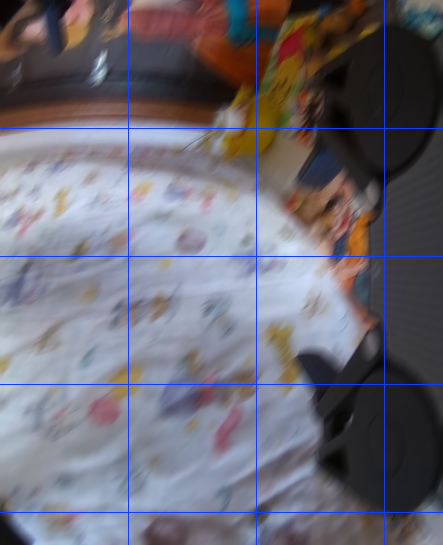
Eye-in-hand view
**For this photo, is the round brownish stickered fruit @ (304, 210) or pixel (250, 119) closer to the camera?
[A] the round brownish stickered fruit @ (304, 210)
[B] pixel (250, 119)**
A

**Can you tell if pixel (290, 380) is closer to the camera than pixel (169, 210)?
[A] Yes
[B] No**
A

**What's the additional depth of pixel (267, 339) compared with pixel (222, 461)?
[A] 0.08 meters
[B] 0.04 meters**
A

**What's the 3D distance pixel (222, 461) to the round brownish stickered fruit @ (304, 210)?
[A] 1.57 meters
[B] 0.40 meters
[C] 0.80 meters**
B

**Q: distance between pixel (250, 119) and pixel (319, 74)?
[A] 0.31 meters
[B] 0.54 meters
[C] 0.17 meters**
B

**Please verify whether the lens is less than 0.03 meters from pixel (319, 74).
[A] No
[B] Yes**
A

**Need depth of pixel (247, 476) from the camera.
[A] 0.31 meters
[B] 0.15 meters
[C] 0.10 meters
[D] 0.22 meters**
B

